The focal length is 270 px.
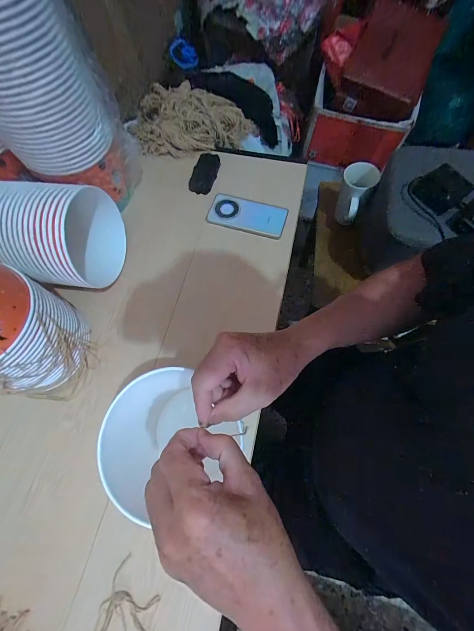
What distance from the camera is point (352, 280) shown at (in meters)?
0.708

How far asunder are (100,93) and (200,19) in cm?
85.6

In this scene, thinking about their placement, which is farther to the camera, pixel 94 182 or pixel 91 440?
pixel 94 182

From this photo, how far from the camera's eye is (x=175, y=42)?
1.008 meters

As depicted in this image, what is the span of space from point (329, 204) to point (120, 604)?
94.1cm

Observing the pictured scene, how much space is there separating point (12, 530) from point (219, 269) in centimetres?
53.4

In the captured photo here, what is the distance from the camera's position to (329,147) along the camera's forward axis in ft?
3.568

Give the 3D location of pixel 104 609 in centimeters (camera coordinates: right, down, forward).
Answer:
(-17.5, 38.8, 35.1)

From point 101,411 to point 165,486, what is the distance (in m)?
0.324

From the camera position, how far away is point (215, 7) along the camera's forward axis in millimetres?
881

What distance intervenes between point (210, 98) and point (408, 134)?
90.7 cm

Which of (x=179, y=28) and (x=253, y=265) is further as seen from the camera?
(x=179, y=28)

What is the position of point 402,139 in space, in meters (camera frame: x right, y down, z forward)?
(0.682, -0.725, 1.096)

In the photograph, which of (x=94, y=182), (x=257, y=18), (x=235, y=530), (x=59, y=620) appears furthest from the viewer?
(x=257, y=18)

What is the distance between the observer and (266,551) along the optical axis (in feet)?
0.543

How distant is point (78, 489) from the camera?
41.3 cm

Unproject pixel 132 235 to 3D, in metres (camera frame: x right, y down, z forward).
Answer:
(-0.221, -0.169, 0.561)

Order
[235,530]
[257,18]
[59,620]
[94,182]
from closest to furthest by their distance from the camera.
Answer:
[235,530], [59,620], [94,182], [257,18]

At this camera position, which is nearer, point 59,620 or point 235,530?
point 235,530

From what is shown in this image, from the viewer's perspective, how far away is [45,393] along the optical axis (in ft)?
1.458

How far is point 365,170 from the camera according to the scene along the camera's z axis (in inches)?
27.20

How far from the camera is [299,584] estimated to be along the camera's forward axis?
0.537ft

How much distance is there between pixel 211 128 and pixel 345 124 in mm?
657
